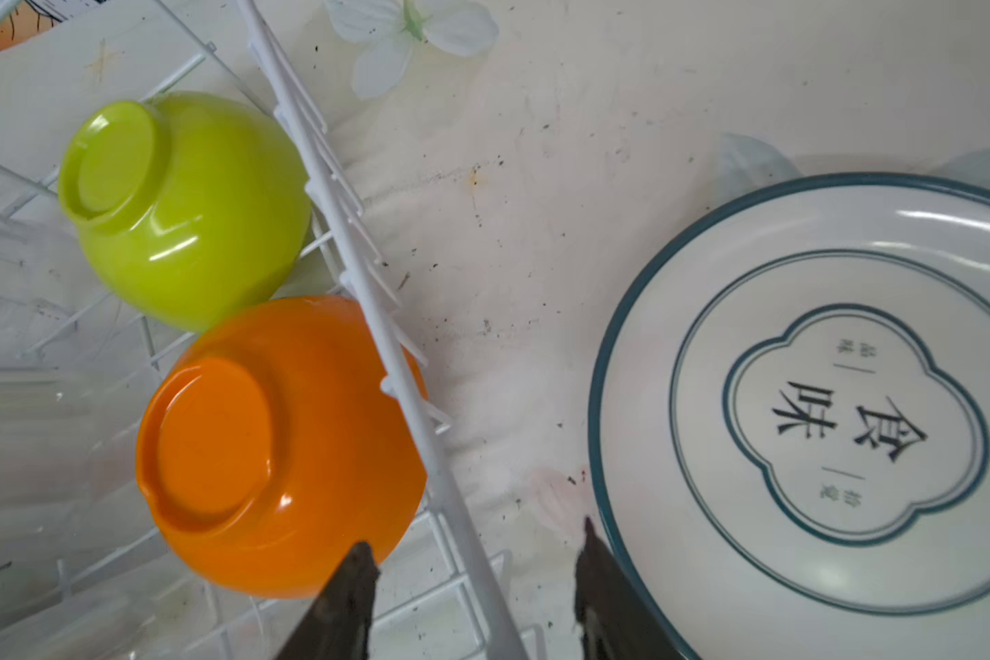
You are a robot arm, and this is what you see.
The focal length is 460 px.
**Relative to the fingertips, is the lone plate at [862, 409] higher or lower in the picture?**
Higher.

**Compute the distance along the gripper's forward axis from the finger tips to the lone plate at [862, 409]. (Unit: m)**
Approximately 0.067 m.

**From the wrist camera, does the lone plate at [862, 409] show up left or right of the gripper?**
Right.

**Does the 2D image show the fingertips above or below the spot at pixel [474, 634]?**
Above.

